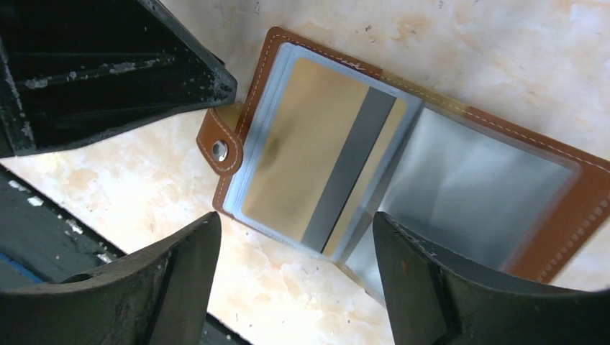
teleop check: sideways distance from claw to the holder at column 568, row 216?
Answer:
0.105 m right
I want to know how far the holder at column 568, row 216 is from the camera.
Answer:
0.118 m
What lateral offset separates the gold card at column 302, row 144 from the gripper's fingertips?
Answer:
0.003 m right
